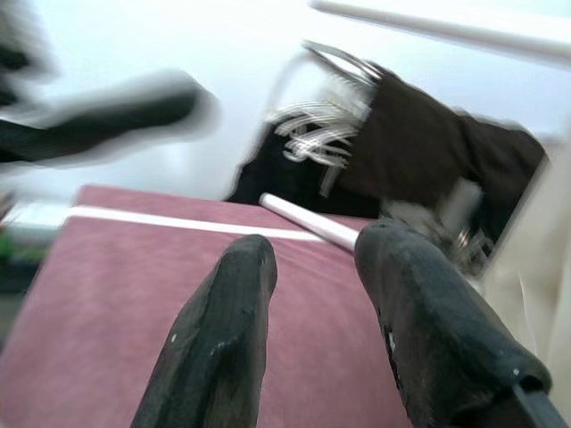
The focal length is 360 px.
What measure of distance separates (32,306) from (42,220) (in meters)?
0.645

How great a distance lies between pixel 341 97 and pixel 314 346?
0.681 metres

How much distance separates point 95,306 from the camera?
14.69 inches

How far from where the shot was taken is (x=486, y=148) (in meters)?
0.789

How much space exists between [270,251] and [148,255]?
42.5cm

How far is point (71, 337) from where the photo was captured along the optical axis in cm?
33.2

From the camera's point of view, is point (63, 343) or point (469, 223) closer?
point (63, 343)

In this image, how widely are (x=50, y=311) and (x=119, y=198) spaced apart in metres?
0.249

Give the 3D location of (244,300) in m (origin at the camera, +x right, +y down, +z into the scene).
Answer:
(-0.007, 0.016, 0.065)

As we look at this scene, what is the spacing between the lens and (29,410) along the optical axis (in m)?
0.269

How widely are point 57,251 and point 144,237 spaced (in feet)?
0.358

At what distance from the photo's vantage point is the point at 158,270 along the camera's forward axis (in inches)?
17.93

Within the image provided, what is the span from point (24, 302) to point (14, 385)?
9.3 cm

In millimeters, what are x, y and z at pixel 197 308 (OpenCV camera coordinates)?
(-16, 18, 64)

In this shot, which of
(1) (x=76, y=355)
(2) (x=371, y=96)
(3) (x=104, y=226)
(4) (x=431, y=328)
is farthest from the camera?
(2) (x=371, y=96)

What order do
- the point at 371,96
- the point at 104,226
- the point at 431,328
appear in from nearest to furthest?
the point at 431,328
the point at 104,226
the point at 371,96

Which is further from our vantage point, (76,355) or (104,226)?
(104,226)

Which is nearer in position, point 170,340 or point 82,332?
point 170,340

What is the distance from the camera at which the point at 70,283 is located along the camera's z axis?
0.388 m

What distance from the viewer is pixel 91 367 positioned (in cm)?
31.3

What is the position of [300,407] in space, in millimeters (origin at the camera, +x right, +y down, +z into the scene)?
(14, 189, 341)

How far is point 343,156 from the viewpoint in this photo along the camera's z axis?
820 mm

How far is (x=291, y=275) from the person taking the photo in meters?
0.536
